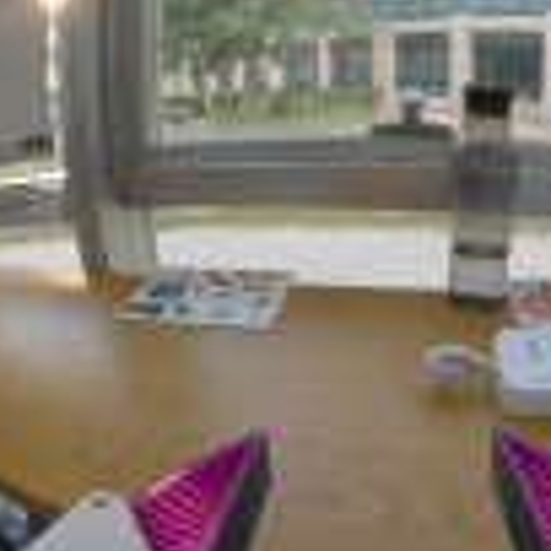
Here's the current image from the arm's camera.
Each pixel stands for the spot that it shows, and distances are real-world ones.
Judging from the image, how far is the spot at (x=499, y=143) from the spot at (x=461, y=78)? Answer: 19.6 cm
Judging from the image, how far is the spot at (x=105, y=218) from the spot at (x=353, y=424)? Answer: 51.9 cm
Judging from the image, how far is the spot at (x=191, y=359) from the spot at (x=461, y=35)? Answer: 53.7 cm
